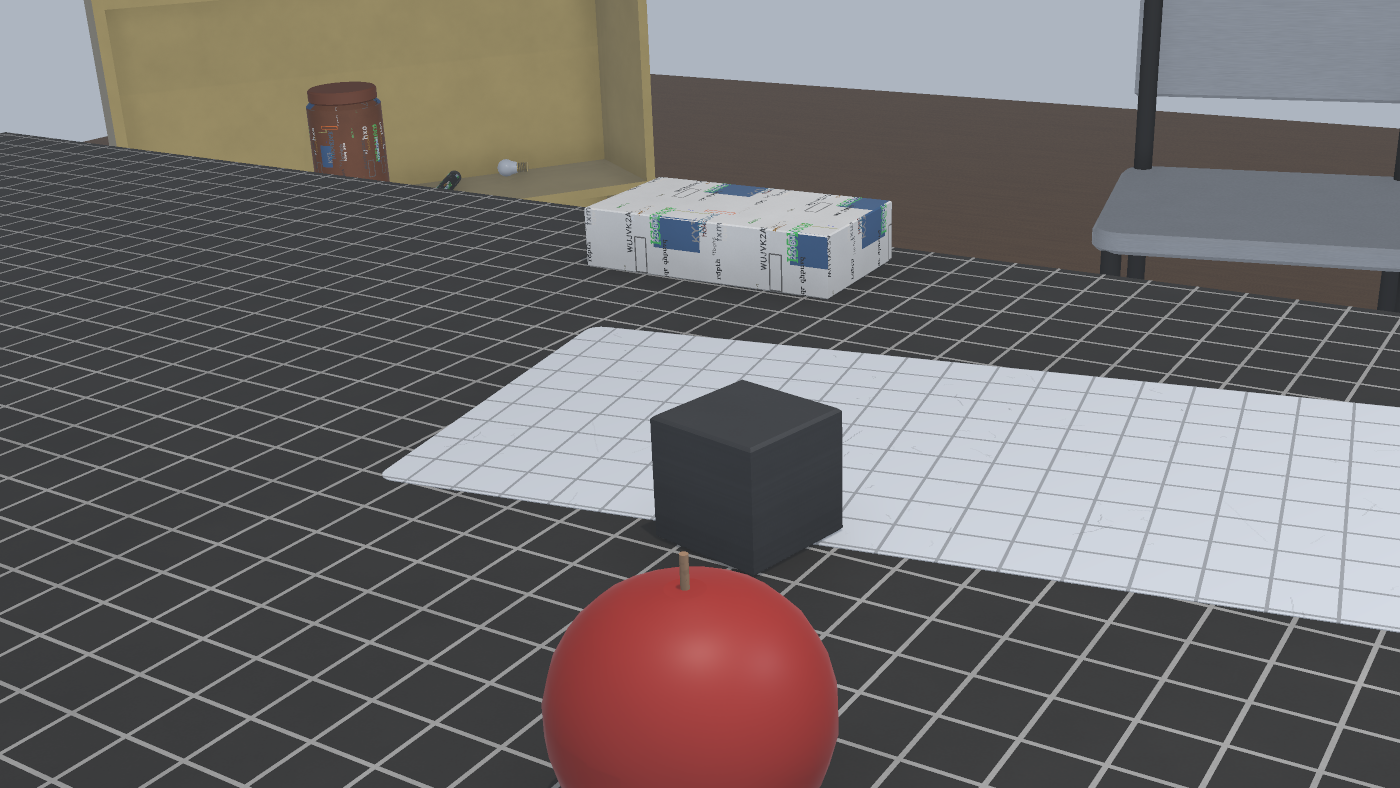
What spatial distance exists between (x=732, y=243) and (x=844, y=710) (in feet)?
1.468

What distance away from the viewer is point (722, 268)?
90.1cm

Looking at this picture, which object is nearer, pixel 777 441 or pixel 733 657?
pixel 733 657

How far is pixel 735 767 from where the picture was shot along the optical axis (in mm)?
384

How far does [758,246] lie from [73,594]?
1.427 ft

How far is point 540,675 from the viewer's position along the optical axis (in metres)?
0.511

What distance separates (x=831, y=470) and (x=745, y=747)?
0.214 meters

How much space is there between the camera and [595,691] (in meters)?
0.392

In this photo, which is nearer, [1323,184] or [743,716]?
[743,716]

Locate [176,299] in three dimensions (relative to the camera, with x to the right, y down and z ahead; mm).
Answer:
(-309, -56, 919)

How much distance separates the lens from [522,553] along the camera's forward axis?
59.4cm

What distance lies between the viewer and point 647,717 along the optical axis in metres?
0.384

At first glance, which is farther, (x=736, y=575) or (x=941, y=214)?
(x=941, y=214)

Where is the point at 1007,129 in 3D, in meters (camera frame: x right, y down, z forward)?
(0.978, -0.842, 4.957)

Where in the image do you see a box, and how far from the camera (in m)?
(741,235), 0.887 m

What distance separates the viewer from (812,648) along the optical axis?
407 millimetres

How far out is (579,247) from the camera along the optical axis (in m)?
0.991

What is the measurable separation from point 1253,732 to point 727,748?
0.179 metres
